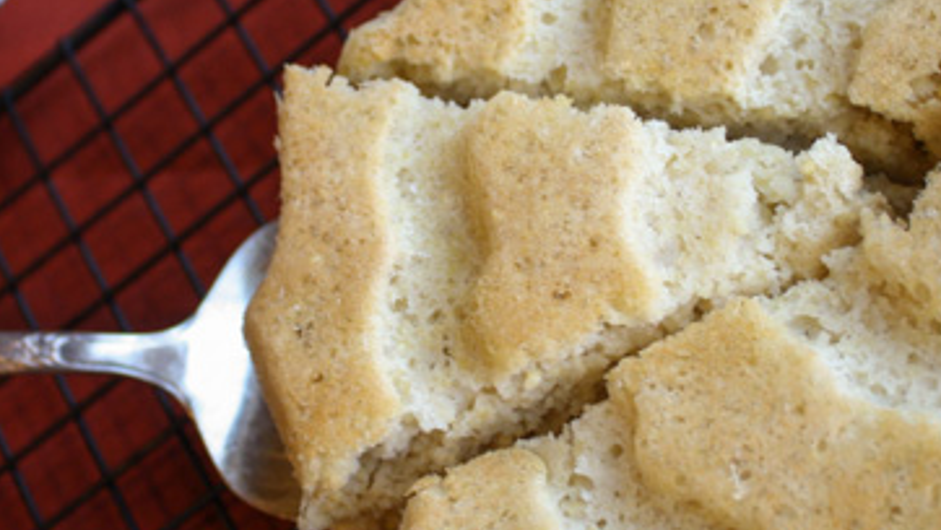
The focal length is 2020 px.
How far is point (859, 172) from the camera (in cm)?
33.9
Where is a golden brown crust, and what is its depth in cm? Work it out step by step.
Pixel: (500, 266)
Edges: (250, 344), (848, 157)
Size in the image = sqrt((848 - 250)^2 + (344 - 157)^2) = 627 px
Real size ≈ 10.7 cm
Depth = focal length * real size / size in the image = 2020 * 10.7 / 627 = 34.5 cm
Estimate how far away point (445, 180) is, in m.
0.359
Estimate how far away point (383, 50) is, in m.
0.367
